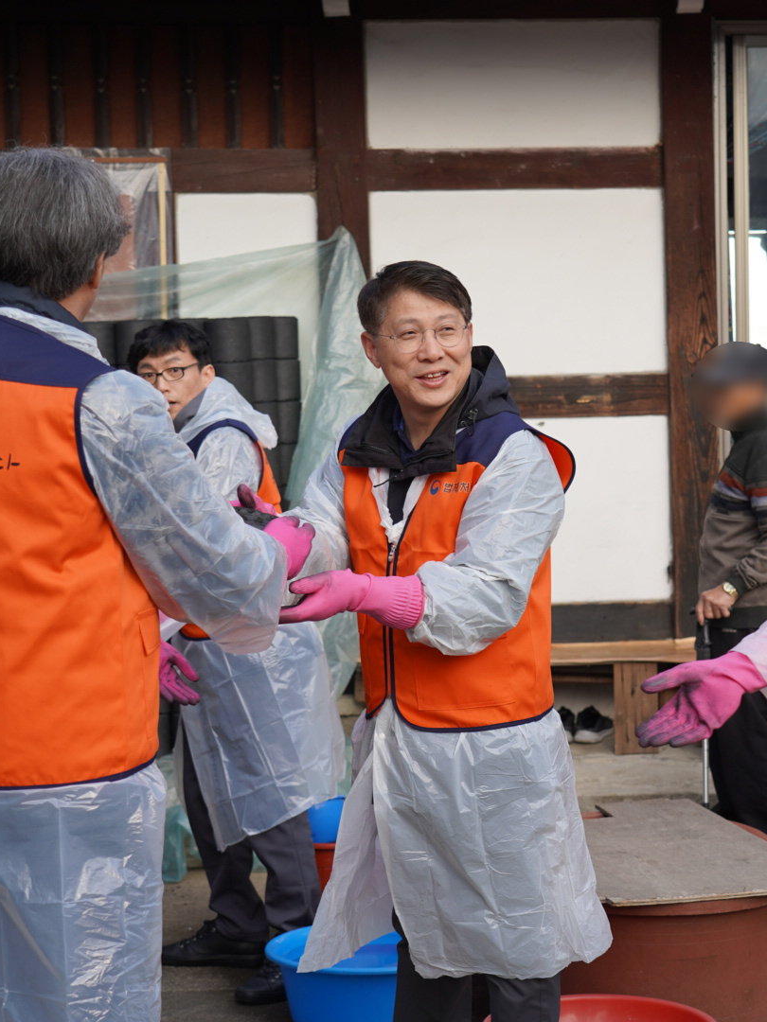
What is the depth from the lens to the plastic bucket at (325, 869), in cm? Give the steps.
Opposite edges: (322, 842), (323, 890)
Real size across the view ≈ 14.1 cm
Size in the image = √((323 − 322)² + (890 − 842)²) = 48 px
Focal length ≈ 1280 px
Distance from the camera = focal length × real size ÷ size in the image = 1280 × 14.1 ÷ 48 = 376.0 cm
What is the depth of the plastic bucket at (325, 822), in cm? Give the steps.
Opposite edges: (335, 796), (335, 842)
Real size across the view ≈ 13.7 cm
Size in the image = 842 − 796 = 46 px
Distance from the camera = focal length × real size ÷ size in the image = 1280 × 13.7 ÷ 46 = 381.2 cm
